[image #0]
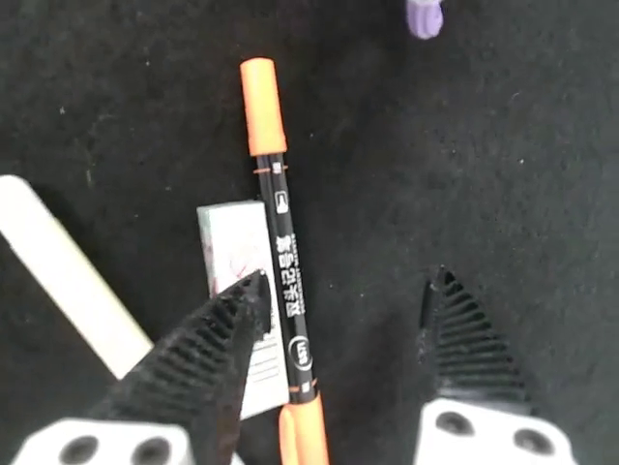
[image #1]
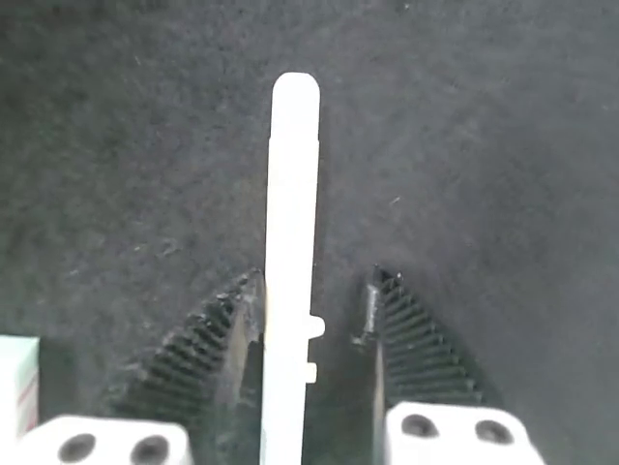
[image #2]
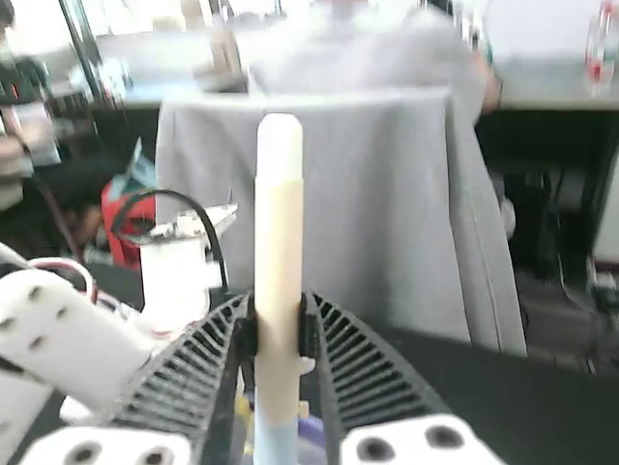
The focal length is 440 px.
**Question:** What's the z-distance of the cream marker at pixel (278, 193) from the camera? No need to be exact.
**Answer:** 12cm

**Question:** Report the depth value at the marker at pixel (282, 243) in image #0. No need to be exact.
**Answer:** 13cm

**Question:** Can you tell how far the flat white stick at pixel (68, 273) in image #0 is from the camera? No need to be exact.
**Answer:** 12cm

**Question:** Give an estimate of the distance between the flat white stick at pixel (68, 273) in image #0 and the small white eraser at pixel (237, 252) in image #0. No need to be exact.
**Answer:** 5cm

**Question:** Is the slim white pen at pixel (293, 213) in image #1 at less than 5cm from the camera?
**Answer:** no

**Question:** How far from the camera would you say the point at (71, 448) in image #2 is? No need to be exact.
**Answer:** 7cm

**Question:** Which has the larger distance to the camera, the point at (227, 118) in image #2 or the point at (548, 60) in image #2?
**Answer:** the point at (548, 60) in image #2

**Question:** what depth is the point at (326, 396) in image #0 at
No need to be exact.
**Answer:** 15cm

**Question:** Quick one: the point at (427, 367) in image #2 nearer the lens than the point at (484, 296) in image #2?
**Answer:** yes

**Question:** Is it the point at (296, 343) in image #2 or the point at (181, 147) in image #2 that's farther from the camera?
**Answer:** the point at (181, 147) in image #2

